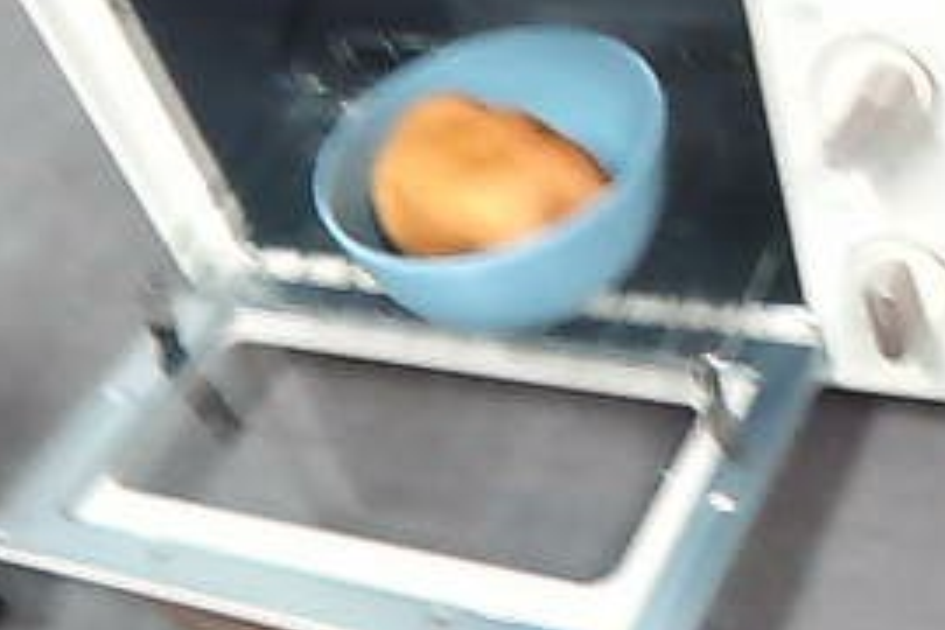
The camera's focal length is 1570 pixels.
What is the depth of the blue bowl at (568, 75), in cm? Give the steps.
True span ~ 11.1 cm
Edge pixels: (369, 271), (654, 74)
Span in the image = sqrt((654 - 369)**2 + (271 - 74)**2) = 346 px
Distance from the camera = focal length * true span / span in the image = 1570 * 11.1 / 346 = 50.4 cm
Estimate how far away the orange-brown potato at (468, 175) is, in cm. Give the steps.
True span ~ 7.8 cm
Edge pixels: (372, 175), (603, 175)
Span in the image = 603 - 372 = 231 px
Distance from the camera = focal length * true span / span in the image = 1570 * 7.8 / 231 = 53.0 cm
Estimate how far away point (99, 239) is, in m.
0.798
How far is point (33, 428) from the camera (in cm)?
71.5
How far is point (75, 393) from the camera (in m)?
0.725
